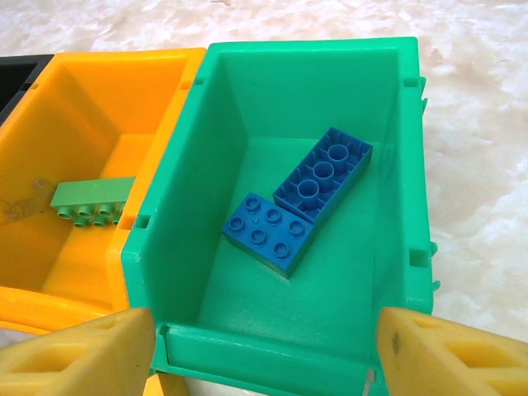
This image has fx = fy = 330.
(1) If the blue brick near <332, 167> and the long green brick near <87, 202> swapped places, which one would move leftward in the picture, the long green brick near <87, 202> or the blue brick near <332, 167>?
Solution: the blue brick
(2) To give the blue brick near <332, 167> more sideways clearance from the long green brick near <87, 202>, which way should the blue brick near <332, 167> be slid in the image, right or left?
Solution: right
